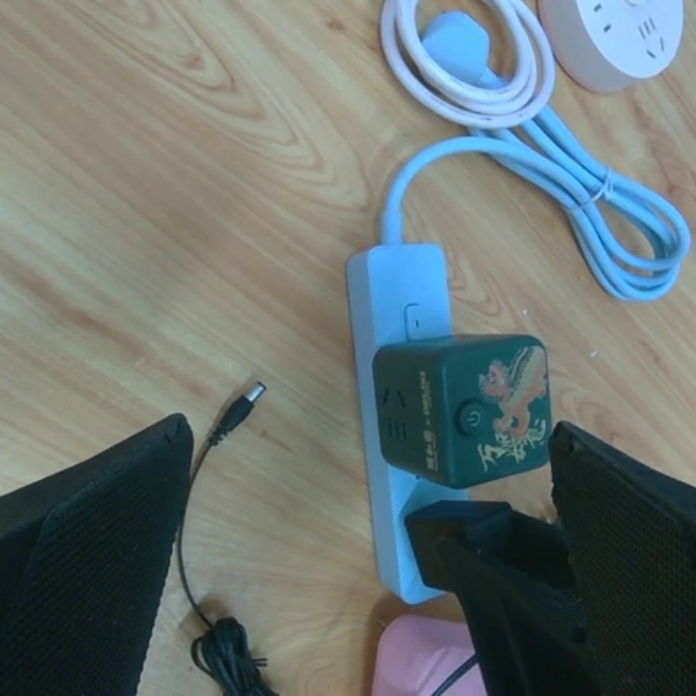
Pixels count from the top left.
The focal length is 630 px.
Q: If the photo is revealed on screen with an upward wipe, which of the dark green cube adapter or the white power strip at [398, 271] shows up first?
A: the dark green cube adapter
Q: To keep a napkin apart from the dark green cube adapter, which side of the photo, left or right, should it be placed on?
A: left
